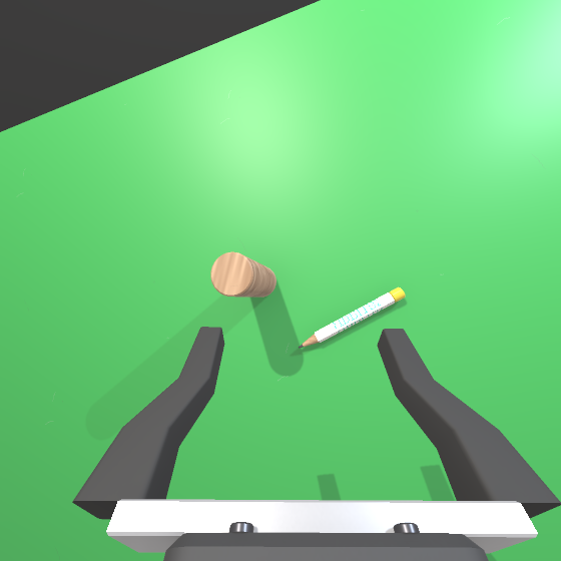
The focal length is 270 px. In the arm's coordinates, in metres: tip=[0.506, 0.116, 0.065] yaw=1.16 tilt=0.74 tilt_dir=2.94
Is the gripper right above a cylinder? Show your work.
Cylinder: pixel (241, 276)
Spot straight below the gripper: (315, 317)
Error right in the picture ≈ -0.041 m
Error up in the picture ≈ 0.029 m
Picture right, in the arm's axes = (cos(yaw), sin(yaw)) = (cos(1.16), sin(1.16)) = (0.399, 0.917)
Picture up, in the arm's axes = (-sin(yaw), cos(yaw)) = (-0.917, 0.399)
Move = error right × picture right + error up × picture up = -0.041 × (0.399, 0.917) + 0.029 × (-0.917, 0.399) = (-0.043, -0.026) m
New position = tip + move = (0.506, 0.116) + (-0.043, -0.026) = (0.463, 0.090) m
Distance to move = √((-0.043)² + (-0.026)²) = 0.050 m
Lined up (within 0.02 m)? 0.050 ≥ 0.02, so no
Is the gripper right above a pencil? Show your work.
Pencil: pixel (356, 317)
Spot straight below the gripper: (315, 317)
Error right in the picture ≈ 0.033 m
Error up in the picture ≈ 0.001 m
Picture right, in the arm's axes = (cos(yaw), sin(yaw)) = (cos(1.16), sin(1.16)) = (0.399, 0.917)
Picture up, in the arm's axes = (-sin(yaw), cos(yaw)) = (-0.917, 0.399)
Move = error right × picture right + error up × picture up = 0.033 × (0.399, 0.917) + 0.001 × (-0.917, 0.399) = (0.012, 0.031) m
New position = tip + move = (0.506, 0.116) + (0.012, 0.031) = (0.518, 0.147) m
Distance to move = √(0.012² + 0.031²) = 0.033 m
Lined up (within 0.02 m)? 0.033 ≥ 0.02, so no
